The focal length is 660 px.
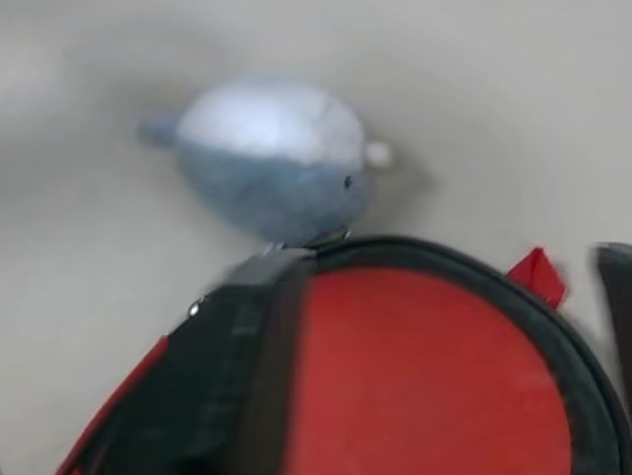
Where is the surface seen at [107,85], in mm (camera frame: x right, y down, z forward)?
(-120, -89, 389)

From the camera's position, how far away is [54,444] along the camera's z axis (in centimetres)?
25.4

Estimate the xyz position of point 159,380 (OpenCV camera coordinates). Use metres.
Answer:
(-0.016, 0.015, 0.070)

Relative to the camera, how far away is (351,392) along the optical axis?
0.752 feet

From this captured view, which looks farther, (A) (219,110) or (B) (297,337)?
(A) (219,110)

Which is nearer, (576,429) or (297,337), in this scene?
(297,337)

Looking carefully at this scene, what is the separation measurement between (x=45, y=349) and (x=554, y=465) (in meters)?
0.201

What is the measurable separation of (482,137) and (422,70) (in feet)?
0.199

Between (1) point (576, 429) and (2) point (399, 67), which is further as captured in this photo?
(2) point (399, 67)

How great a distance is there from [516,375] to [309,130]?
0.117 metres

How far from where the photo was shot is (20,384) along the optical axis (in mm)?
273

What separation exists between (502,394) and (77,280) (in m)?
0.189

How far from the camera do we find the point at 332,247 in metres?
0.260

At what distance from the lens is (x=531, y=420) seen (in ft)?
0.678

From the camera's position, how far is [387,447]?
8.49 inches

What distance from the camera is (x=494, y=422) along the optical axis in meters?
0.210

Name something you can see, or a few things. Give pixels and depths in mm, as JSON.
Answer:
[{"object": "case", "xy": [414, 419], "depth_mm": 219}]

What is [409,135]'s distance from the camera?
31.1 centimetres
